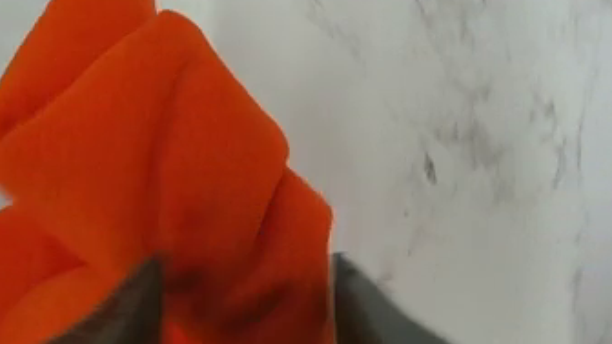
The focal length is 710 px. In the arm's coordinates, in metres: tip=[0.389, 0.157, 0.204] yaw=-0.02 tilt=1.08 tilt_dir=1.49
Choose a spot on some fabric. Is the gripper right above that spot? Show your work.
Fabric: pixel (128, 150)
Where the gripper would land: (243, 280)
Gap right in the picture ≈ -0.026 m
Gap up in the picture ≈ 0.028 m
Picture right, in the arm's axes = (cos(yaw), sin(yaw)) = (cos(-0.02), sin(-0.02)) = (1.000, -0.020)
Picture up, in the arm's axes = (-sin(yaw), cos(yaw)) = (0.020, 1.000)
Move = gap right · picture right + gap up · picture up = -0.026 · (1.000, -0.020) + 0.028 · (0.020, 1.000) = (-0.025, 0.029) m
New position = tip + move = (0.389, 0.157) + (-0.025, 0.029) = (0.364, 0.186) m
Distance to move = √((-0.025)² + 0.029²) = 0.038 m
Lined up (within 0.02 m)? 0.038 ≥ 0.02, so no
